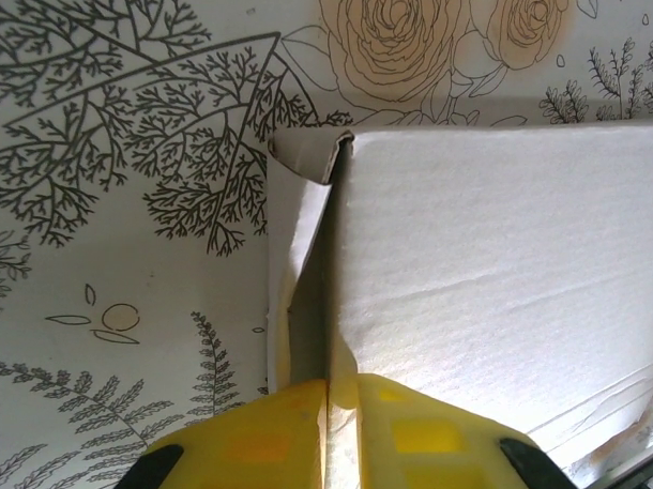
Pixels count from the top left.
Q1. What's the camera depth reading for pixel [349, 398]?
A1. 3.9 in

Q2. Distance from pixel [145, 6] to pixel [349, 398]?
A2. 3.5 in

Q3. Pixel [312, 4] is how far from the camera?
A3. 3.2 in

Q4. Which object, pixel [145, 6] or pixel [206, 325], has more distance to the camera?
A4. pixel [206, 325]

Q5. From where this photo was taken, how far away is pixel [524, 215]?
A5. 4.4 in

Q6. Where along the depth axis is pixel [542, 311], counting from the camera?
A6. 5.4 in

Q7. What distance is pixel [518, 438] from the camera at?
A7. 2.5 in

